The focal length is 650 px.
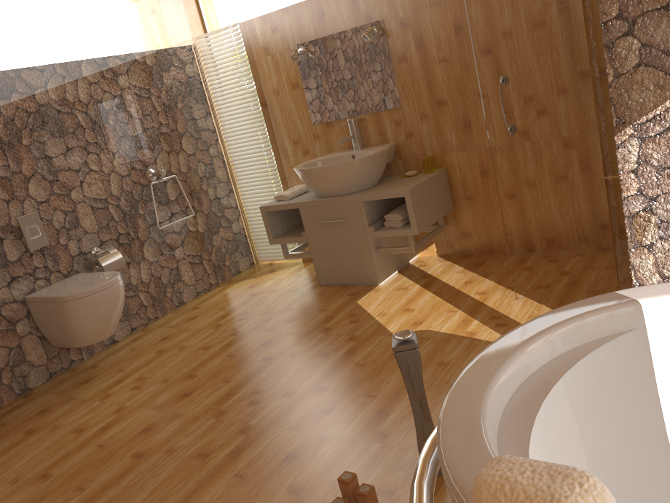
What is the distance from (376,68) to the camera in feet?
13.1

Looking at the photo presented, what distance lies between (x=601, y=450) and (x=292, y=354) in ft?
6.85

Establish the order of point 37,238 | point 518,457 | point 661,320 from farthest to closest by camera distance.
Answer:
point 37,238 → point 661,320 → point 518,457

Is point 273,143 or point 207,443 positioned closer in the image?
point 207,443

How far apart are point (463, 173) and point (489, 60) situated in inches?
44.2

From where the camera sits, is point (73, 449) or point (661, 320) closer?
point (661, 320)

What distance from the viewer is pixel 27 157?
3.69 metres

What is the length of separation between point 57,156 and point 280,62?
1553mm

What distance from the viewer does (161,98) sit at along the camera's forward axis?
4474mm

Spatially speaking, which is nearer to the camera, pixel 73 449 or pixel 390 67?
pixel 73 449

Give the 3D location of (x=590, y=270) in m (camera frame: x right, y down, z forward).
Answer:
(1.29, 0.09, 3.23)

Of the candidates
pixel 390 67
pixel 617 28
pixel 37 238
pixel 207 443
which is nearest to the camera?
pixel 617 28

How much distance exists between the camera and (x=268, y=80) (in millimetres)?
4497

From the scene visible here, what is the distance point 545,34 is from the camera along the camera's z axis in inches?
115

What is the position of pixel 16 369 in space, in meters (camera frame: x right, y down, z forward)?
(-1.76, 0.65, 3.58)

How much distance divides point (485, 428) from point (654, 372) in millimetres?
519

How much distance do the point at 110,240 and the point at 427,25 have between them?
91.9 inches

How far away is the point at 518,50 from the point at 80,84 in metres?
2.61

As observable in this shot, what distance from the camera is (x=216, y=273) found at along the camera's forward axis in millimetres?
4809

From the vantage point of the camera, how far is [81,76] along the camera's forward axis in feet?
13.1

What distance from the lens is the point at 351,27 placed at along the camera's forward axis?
13.1 ft

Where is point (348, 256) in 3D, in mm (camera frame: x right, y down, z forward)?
(84, 34, 4003)

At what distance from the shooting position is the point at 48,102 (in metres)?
3.81
